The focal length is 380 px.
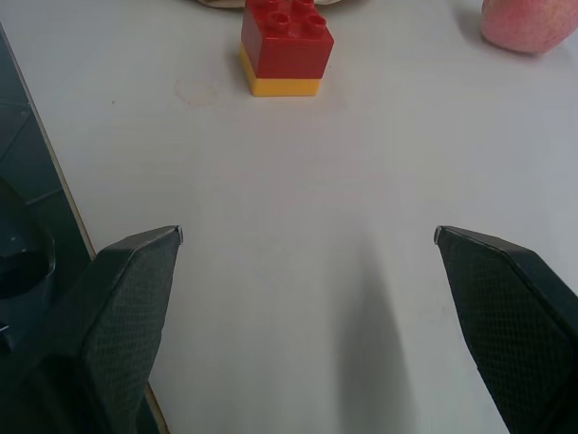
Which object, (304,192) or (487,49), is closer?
(304,192)

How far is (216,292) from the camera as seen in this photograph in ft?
0.389

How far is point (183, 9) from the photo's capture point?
21.5 centimetres

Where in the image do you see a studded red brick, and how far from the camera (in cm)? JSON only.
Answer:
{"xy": [286, 45], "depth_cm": 16.4}

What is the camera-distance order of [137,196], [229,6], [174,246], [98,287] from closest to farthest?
[98,287] < [174,246] < [137,196] < [229,6]

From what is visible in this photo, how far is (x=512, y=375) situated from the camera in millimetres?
69

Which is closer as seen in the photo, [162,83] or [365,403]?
[365,403]

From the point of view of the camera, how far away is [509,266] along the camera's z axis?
7.1 centimetres

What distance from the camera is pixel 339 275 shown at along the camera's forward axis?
132 mm

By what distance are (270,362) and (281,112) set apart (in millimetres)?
118

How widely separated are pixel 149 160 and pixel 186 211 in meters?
0.029

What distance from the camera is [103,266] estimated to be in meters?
0.069

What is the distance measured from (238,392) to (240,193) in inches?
2.82

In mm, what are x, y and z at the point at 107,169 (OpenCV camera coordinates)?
(-69, -18, 141)

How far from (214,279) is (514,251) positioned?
3.34 inches

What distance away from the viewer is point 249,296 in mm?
120

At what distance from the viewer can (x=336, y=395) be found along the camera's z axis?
10.9cm

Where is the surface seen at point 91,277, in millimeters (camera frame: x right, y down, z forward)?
(-35, 11, 66)
